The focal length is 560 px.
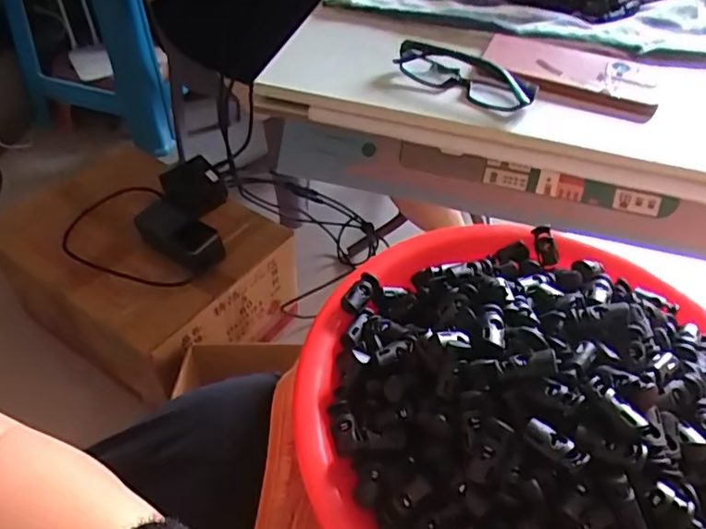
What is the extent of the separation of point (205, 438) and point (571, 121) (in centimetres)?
40.8

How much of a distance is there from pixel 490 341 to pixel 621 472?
0.256 ft

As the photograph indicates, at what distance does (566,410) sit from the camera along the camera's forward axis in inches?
9.56

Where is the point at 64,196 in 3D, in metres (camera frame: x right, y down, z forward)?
(-0.492, -0.116, 0.946)

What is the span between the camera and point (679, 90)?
0.557m

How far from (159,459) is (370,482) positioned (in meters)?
0.111

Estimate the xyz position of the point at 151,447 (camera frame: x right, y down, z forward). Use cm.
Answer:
(-10.7, 9.7, 29.4)

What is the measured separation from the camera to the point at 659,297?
0.346m

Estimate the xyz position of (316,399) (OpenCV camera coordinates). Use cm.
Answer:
(-1.9, 7.0, 28.7)

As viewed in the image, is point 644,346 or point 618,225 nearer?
point 644,346

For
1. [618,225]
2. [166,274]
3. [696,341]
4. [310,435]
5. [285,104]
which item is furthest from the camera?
[166,274]

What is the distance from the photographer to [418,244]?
0.369 m

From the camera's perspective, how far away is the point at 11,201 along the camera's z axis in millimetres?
985

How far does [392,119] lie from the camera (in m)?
0.501

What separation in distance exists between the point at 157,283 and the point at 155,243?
7.1 cm

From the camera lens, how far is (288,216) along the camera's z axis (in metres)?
1.034

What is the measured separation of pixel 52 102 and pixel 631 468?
1345 mm

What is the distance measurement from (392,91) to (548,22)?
0.708ft

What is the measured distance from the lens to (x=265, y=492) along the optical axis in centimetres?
28.2

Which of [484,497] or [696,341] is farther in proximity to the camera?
[696,341]

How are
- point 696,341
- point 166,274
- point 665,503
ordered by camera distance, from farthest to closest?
point 166,274
point 696,341
point 665,503

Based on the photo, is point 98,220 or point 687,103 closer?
point 687,103

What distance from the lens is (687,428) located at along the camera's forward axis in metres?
0.251
